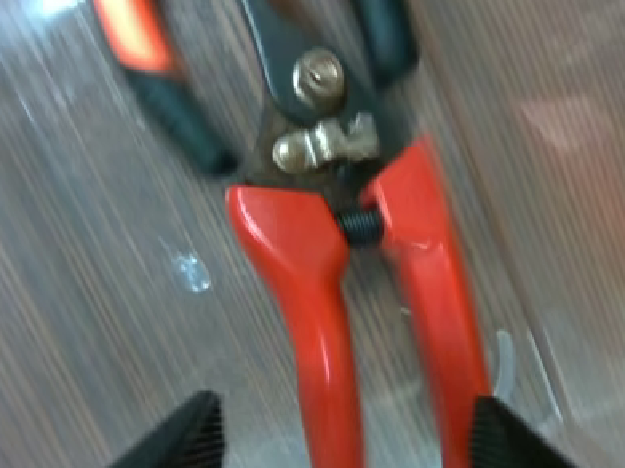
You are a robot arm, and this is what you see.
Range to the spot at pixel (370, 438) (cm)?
15.0 cm
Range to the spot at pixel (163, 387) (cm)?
15.1 cm
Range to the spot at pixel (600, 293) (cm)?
14.1 cm
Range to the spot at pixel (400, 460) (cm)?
15.1 cm
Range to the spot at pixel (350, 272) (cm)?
14.2 cm
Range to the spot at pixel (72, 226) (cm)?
14.4 cm
